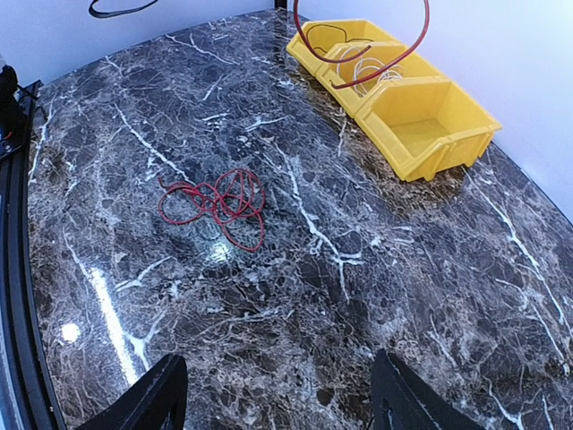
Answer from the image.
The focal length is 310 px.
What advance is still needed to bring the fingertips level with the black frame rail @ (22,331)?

Around 0.103 meters forward.

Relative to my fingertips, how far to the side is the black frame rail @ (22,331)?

It's 0.290 meters to the left.

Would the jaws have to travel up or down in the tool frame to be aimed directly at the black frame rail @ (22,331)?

It's down in the gripper's frame.

